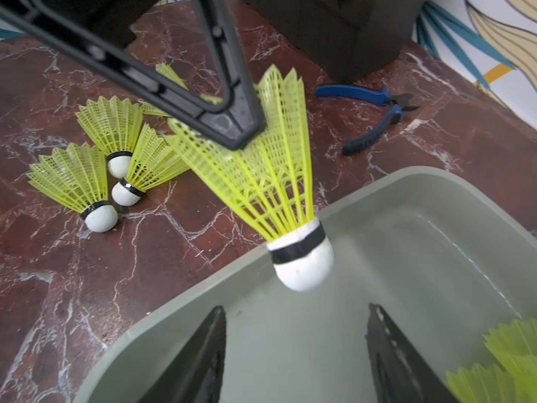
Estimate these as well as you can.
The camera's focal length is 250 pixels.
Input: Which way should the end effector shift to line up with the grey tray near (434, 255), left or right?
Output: Right
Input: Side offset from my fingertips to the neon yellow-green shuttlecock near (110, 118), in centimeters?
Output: 20.8 cm to the left
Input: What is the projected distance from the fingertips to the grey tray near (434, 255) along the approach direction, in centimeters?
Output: About 14.0 cm
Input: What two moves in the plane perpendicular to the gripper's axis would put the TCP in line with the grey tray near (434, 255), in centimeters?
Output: 14.3 cm to the right, 10.2 cm down
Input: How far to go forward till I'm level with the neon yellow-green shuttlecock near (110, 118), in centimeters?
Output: About 21.2 cm
